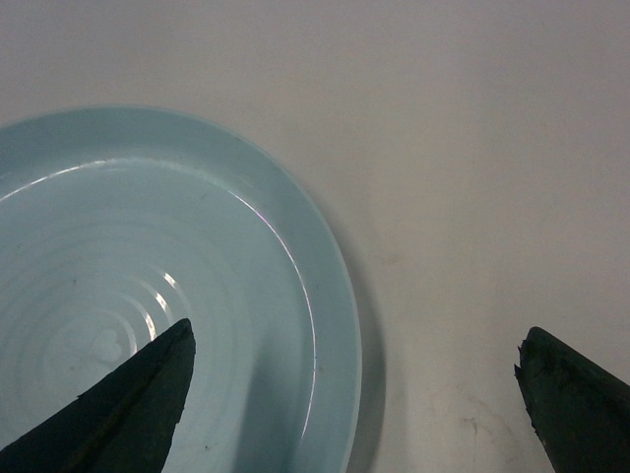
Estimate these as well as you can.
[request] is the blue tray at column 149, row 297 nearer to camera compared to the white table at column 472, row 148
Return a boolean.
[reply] true
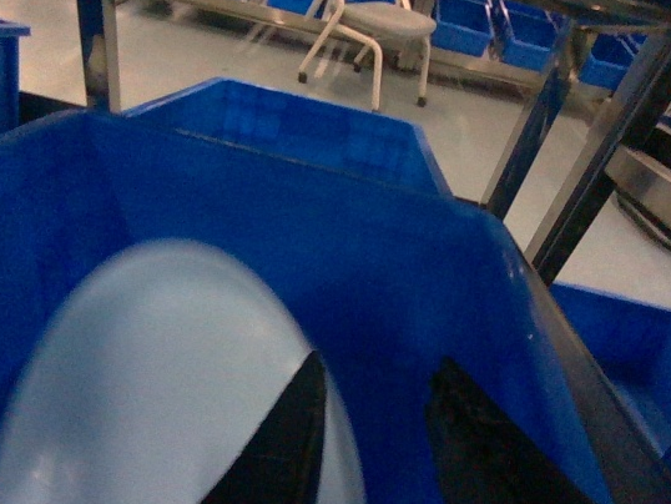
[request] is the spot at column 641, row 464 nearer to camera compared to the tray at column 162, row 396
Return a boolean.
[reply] false
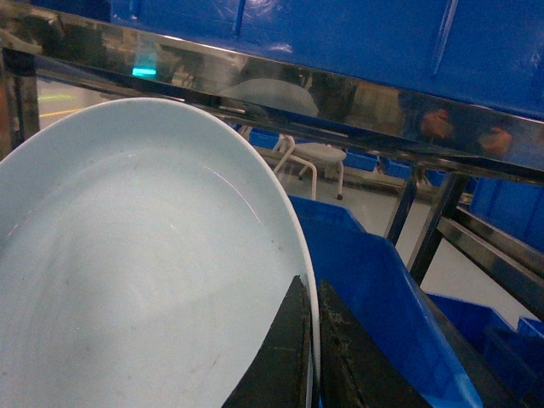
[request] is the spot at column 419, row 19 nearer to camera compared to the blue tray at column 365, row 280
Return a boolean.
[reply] true
